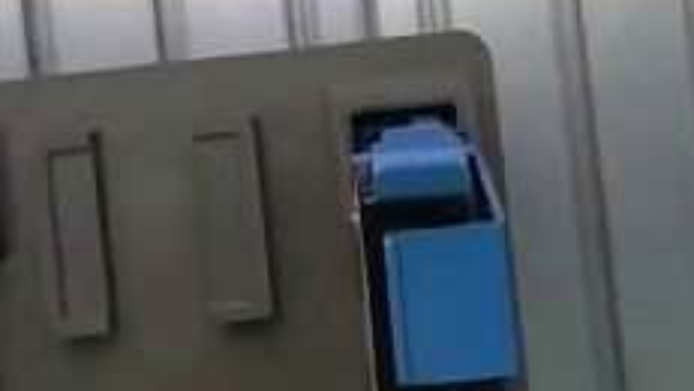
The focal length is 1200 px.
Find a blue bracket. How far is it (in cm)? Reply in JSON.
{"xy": [449, 266], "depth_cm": 20.0}
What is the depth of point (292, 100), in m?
0.350
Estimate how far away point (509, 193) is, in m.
0.358
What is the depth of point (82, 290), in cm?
34.1
